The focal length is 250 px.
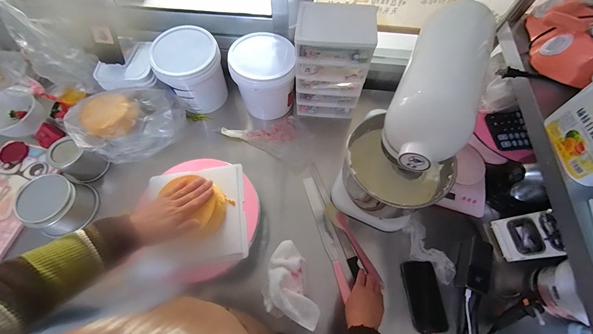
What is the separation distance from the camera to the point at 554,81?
20.11 inches

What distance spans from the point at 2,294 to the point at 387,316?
3.490ft

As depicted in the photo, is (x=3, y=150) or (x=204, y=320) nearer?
(x=204, y=320)

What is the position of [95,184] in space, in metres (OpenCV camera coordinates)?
(-0.616, 0.052, 0.761)

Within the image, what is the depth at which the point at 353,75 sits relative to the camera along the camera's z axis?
0.679m

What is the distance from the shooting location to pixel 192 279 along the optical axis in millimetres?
509

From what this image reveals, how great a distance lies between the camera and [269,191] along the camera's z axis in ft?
3.477

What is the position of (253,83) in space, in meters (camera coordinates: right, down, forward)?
(-0.121, -0.238, 0.709)

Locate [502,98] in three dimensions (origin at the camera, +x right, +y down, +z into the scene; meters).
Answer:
(0.533, -0.177, 0.643)

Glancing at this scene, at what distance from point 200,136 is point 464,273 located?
2.830ft

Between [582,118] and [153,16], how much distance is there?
3.497 ft

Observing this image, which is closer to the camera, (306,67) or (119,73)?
(306,67)

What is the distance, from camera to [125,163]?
77.1cm

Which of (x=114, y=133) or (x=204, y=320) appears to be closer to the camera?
(x=204, y=320)

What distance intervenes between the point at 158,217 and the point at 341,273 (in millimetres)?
451

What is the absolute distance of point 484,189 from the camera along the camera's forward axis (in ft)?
2.296

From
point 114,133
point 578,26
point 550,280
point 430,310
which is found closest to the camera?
point 578,26

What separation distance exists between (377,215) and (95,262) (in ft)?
1.942

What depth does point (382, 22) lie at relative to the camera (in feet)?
2.337

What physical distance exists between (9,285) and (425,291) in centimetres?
101.9

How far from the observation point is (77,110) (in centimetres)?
71.5

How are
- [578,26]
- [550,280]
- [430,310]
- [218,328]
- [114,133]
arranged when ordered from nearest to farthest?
[218,328] → [578,26] → [550,280] → [114,133] → [430,310]

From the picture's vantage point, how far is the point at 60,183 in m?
0.680
